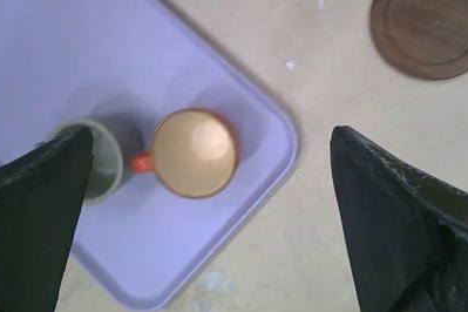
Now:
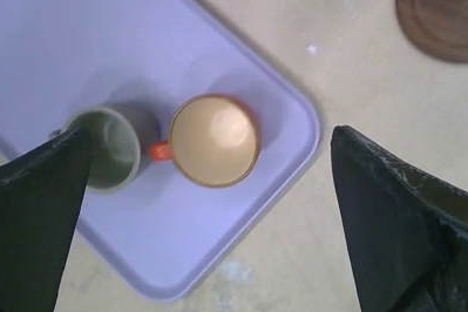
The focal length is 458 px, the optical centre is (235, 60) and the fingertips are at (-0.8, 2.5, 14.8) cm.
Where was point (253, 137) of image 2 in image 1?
[233, 150]
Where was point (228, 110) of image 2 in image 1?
[208, 124]
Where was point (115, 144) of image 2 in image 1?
[99, 156]
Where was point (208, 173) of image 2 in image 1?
[188, 184]
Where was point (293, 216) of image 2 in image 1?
[272, 227]
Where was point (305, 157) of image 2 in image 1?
[283, 170]
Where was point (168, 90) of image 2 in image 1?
[151, 104]
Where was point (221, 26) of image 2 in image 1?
[203, 42]
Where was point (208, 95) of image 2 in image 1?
[190, 109]
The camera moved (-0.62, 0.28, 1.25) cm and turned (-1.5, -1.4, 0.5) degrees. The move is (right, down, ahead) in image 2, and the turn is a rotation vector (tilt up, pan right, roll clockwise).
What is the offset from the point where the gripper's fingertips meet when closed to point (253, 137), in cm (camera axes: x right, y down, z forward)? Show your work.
Same point in image 1: (233, 150)
Lens distortion: small
Corrected for the turn = (233, 150) rotated by (1.5, 1.4, -0.5) degrees = (245, 138)
Parallax in x = 245 - 253 = -8 px, too small to triangulate
Depth by eye: about 30.6 cm
Right of the camera = (x - centre x) * depth / focal length = (253 - 235) * 30.6 / 458 = 1.2 cm
Down from the camera = (y - centre y) * depth / focal length = (137 - 60) * 30.6 / 458 = 5.1 cm
From the fingertips = (right, down, depth) - fingertips = (1.2, 5.1, 30.6) - (-0.8, 2.5, 14.8) = (2.0, 2.6, 15.8) cm
Would the fingertips close on that exact spot? no
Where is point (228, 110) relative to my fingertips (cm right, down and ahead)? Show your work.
Same point in image 1: (208, 124)
Lens distortion: small
Corrected for the turn = (208, 124) rotated by (1.5, 1.4, -0.5) degrees = (220, 112)
Parallax in x = 220 - 228 = -8 px, too small to triangulate
Depth by eye: about 31.0 cm
Right of the camera = (x - centre x) * depth / focal length = (228 - 235) * 31.0 / 458 = -0.5 cm
Down from the camera = (y - centre y) * depth / focal length = (110 - 60) * 31.0 / 458 = 3.4 cm
From the fingertips = (right, down, depth) - fingertips = (-0.5, 3.4, 31.0) - (-0.8, 2.5, 14.8) = (0.3, 0.9, 16.2) cm
Would the fingertips close on that exact spot? no
